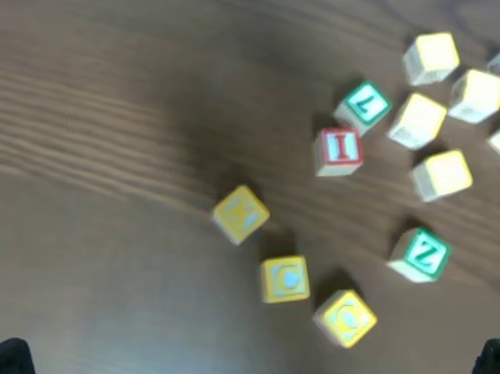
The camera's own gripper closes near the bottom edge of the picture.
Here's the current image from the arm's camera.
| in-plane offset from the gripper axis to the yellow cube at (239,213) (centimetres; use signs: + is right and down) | [-1, 8] |
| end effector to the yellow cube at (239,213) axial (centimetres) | 23 |
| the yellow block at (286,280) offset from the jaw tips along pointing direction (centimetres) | 20 |
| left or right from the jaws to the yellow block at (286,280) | right |
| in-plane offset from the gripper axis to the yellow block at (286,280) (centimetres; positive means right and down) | [3, 12] |
